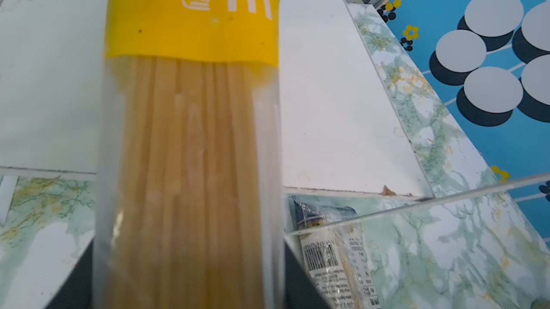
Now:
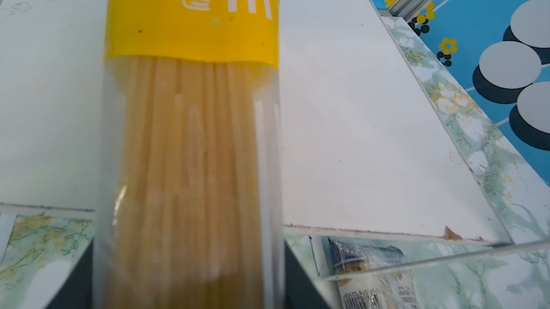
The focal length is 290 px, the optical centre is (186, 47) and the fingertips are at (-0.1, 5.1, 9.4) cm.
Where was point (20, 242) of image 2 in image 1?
[20, 207]
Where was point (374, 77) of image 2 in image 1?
[337, 63]
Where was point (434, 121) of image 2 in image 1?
[384, 101]
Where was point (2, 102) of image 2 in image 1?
[17, 84]
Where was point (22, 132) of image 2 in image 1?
[36, 110]
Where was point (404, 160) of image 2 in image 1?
[356, 134]
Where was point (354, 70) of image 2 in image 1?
[321, 57]
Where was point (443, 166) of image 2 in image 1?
[388, 138]
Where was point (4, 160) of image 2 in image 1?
[24, 133]
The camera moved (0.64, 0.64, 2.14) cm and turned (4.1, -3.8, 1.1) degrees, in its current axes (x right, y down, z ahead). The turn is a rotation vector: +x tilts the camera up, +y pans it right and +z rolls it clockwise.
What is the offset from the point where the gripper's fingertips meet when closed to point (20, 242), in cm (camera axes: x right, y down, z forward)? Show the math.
Match in image 1: (20, 207)
Lens distortion: small
Without the rotation = (20, 207) rotated by (-4.1, 3.8, -1.1) degrees = (41, 232)
Shift in x = 41 − 20 = 21 px
Pixels from centre = 41 − 186 = -145 px
Depth = (focal length × move right − pixels from centre × move ahead) ÷ shift = (290 × 0.64 − (-145) × 2.14) ÷ 21 = (185.6 − (-310.3)) ÷ 21 = 495.9 ÷ 21 = 23.6 cm
Right of the camera ≈ -13.7 cm
Down from the camera ≈ 15.0 cm
From the fingertips = (right, down, depth) − fingertips = (-13.7, 15.0, 23.6) − (-0.1, 5.1, 9.4) = (-13.6, 9.9, 14.2) cm
Between the fingers? no
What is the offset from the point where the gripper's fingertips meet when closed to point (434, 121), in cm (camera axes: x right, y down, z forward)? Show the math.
Match in image 1: (384, 101)
Lens distortion: small
Without the rotation = (384, 101) rotated by (-4.1, 3.8, -1.1) degrees = (418, 122)
Shift in x = 418 − 434 = -16 px
Pixels from centre = 418 − 186 = 232 px
Depth = (focal length × move right − pixels from centre × move ahead) ÷ shift = (290 × 0.64 − 232 × 2.14) ÷ (-16) = (185.6 − 496.48) ÷ (-16) = -310.88 ÷ (-16) = 19.4 cm
Right of the camera ≈ 16.6 cm
Down from the camera ≈ 4.7 cm
From the fingertips = (right, down, depth) − fingertips = (16.6, 4.7, 19.4) − (-0.1, 5.1, 9.4) = (16.7, -0.4, 10.0) cm
Between the fingers? no
